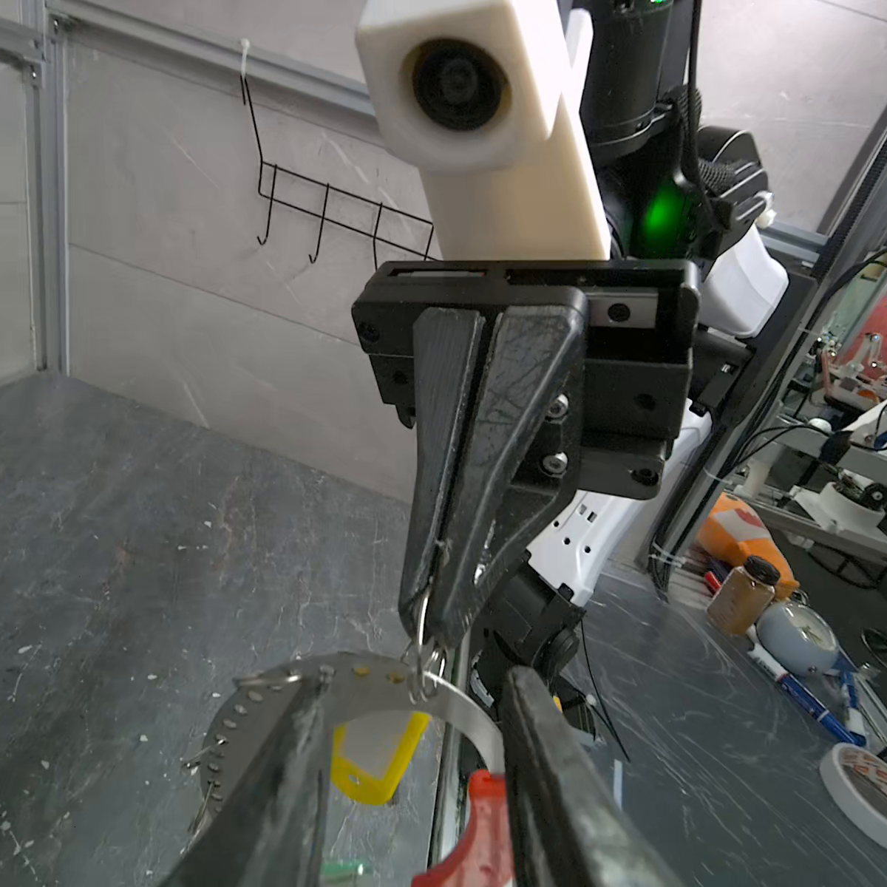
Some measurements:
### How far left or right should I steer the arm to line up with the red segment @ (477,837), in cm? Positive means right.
1.4

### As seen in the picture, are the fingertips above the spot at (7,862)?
yes

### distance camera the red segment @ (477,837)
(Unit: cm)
11.0

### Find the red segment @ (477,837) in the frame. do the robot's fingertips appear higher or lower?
higher

